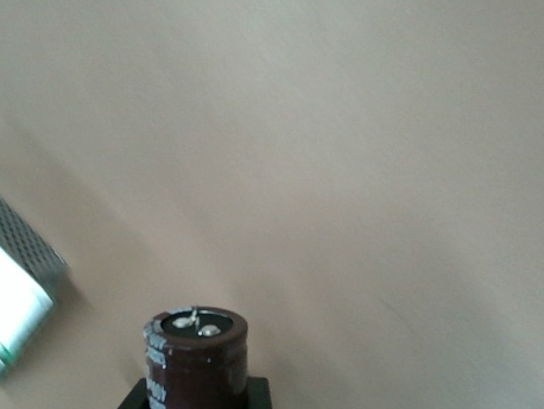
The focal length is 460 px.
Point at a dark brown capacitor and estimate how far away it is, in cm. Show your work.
Pixel: (196, 377)
Endpoints: (149, 397), (246, 397)
Apparent size = 246 - 149 = 97 px
Real size ≈ 2.8 cm
Distance = focal length × real size / apparent size = 460 × 2.8 / 97 = 13.3 cm
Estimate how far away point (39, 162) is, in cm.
28.4
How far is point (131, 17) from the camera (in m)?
0.26
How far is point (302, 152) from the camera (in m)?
0.25
